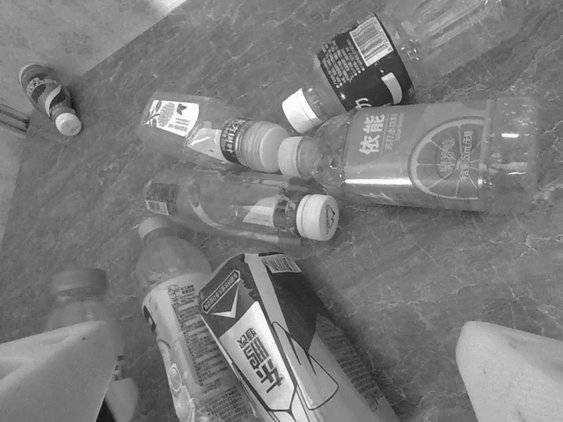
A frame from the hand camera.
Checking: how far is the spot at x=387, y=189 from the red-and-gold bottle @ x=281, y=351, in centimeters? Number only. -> 11.2
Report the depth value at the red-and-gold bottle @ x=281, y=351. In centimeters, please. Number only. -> 19.2
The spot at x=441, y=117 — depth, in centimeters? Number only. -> 19.0
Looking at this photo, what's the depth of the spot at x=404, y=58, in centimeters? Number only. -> 21.8
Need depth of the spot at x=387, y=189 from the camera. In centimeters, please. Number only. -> 20.6
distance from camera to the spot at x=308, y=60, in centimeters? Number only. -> 32.8
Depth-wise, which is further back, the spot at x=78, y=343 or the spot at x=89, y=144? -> spot at x=89, y=144
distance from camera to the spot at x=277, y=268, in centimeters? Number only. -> 23.7
